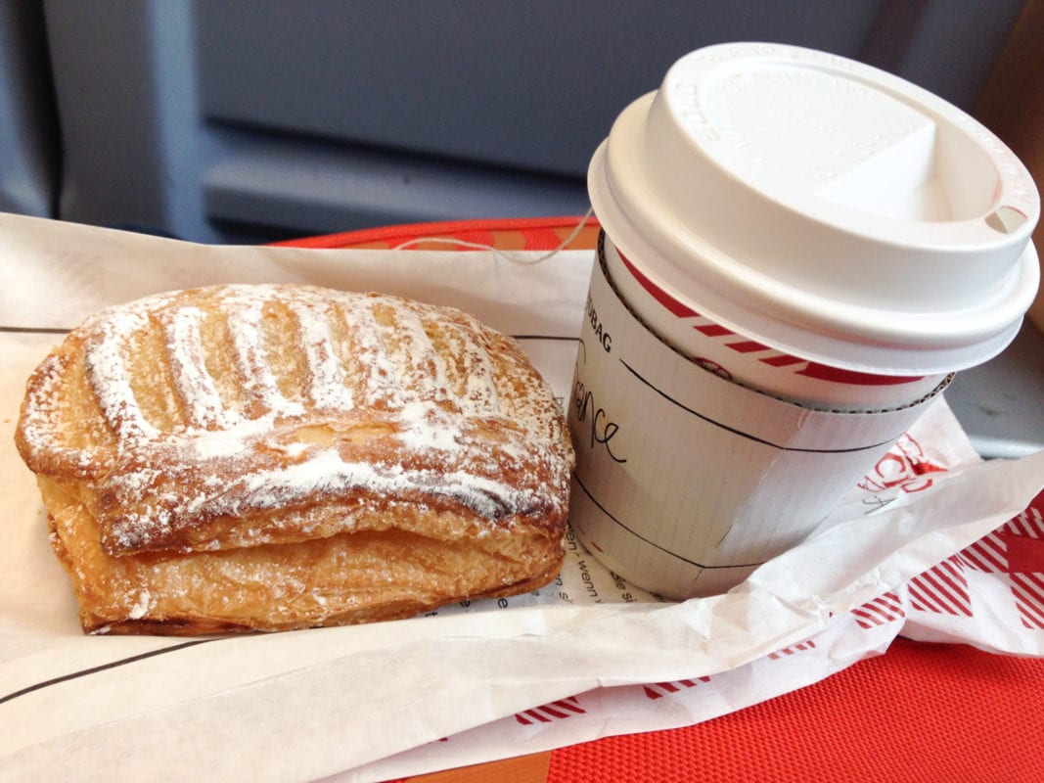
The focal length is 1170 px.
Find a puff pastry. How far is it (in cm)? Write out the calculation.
Pixel: (292, 462)
Endpoints: (24, 457), (571, 466)
Size in pixels = √((571 - 24)² + (466 - 457)²) = 547 px
Physical size ≈ 12.3 cm
Distance from the camera = focal length · physical size / size in pixels = 1170 · 12.3 / 547 = 26.3 cm
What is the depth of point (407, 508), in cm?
25.6
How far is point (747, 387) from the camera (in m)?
0.23
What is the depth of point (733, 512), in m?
0.26
